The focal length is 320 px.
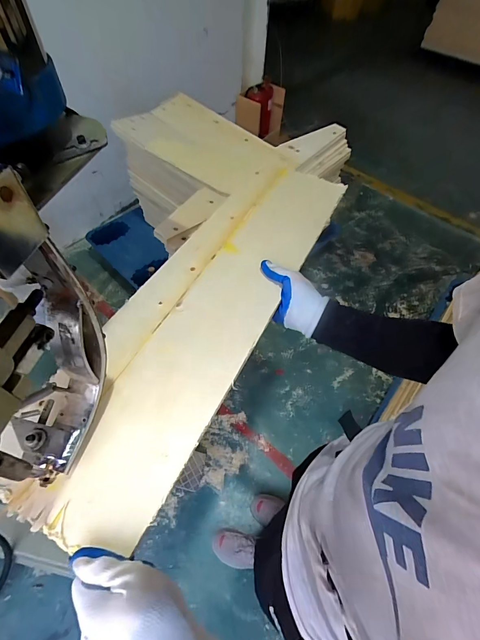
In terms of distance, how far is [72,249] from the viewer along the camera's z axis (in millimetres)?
1940

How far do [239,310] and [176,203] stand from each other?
1.203 metres

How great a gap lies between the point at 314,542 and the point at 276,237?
0.525 m

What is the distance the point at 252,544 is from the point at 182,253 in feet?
3.383

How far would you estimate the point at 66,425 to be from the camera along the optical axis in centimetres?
37.1

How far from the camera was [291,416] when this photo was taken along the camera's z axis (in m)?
1.440

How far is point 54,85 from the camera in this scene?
12.05 inches

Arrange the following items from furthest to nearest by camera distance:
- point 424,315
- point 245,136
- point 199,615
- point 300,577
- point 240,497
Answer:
point 424,315, point 245,136, point 240,497, point 199,615, point 300,577

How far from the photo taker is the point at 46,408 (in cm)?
38.7

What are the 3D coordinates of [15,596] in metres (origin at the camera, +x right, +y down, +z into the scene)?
(-0.743, 0.917, 1.065)

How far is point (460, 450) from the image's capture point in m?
0.225

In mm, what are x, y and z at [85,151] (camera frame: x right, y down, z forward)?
(-156, -170, 324)

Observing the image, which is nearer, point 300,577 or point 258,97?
point 300,577

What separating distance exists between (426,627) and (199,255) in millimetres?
537

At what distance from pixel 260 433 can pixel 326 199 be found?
102.6cm

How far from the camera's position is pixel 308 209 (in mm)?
687

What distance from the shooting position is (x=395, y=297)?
72.81 inches

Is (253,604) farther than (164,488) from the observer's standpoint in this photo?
Yes

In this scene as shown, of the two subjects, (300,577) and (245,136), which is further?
(245,136)

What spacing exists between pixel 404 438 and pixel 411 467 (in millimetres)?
25

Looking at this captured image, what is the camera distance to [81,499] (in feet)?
1.150

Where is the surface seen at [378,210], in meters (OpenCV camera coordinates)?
(0.977, -0.776, 2.277)

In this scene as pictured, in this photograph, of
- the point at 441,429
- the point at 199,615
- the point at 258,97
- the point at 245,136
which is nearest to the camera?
the point at 441,429
